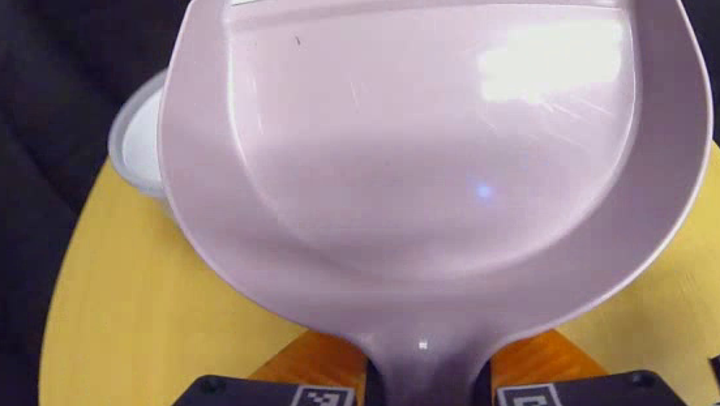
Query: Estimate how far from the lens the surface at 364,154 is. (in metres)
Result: ~0.137 metres.
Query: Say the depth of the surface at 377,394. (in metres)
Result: ~0.093 metres.
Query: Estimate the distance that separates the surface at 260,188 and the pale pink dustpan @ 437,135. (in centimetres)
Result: ~6.5 centimetres.
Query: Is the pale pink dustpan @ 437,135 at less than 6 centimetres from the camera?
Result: No.
